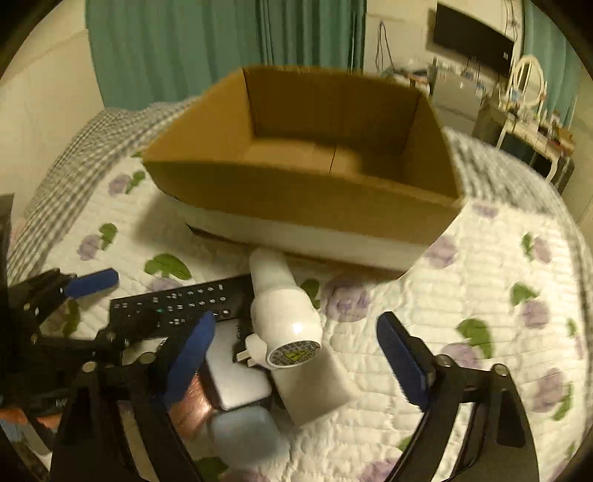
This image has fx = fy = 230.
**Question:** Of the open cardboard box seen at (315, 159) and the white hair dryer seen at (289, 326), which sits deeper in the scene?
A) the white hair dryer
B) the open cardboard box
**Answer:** B

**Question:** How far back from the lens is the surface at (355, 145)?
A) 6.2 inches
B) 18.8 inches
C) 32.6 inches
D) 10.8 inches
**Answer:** D

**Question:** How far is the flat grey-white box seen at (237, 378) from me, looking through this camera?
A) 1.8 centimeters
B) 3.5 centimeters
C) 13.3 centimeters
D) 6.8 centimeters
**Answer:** C

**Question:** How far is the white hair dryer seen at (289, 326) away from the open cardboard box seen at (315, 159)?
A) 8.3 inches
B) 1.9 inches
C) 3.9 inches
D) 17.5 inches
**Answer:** A

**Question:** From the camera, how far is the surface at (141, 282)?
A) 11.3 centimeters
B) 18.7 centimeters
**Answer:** B

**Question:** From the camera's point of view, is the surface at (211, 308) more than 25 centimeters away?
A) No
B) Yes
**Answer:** A

